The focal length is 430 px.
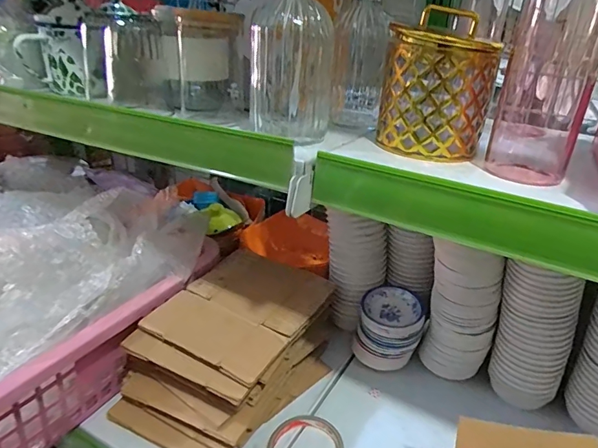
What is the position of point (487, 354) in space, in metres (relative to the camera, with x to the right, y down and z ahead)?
(0.266, 0.184, 0.594)

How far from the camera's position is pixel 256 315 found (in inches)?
21.44

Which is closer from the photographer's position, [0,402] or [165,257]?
[0,402]

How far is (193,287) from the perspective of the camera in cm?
58.3

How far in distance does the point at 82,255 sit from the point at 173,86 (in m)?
0.224

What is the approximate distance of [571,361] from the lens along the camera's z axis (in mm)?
542

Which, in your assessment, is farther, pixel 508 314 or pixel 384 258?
pixel 384 258

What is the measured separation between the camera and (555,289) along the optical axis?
50.0 centimetres

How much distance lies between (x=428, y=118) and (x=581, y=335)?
0.365m

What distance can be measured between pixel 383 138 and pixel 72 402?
0.456 metres

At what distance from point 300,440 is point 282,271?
0.741 ft

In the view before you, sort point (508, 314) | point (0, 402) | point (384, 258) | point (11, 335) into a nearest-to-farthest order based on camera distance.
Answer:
point (0, 402) → point (11, 335) → point (508, 314) → point (384, 258)

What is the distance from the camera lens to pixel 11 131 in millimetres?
1059

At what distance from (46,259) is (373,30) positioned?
1.528 feet

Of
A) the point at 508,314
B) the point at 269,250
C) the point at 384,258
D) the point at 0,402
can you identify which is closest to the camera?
the point at 0,402

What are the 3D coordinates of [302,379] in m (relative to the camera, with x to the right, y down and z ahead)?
(0.007, 0.217, 0.607)

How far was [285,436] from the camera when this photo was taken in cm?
53.6

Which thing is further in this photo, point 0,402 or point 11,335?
point 11,335

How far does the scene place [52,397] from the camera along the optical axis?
0.486 meters

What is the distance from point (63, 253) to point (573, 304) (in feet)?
2.002

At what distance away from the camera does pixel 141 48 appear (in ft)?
1.461

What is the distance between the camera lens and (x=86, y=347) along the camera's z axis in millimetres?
485

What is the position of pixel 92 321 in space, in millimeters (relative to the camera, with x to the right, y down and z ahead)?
(-228, 109, 506)
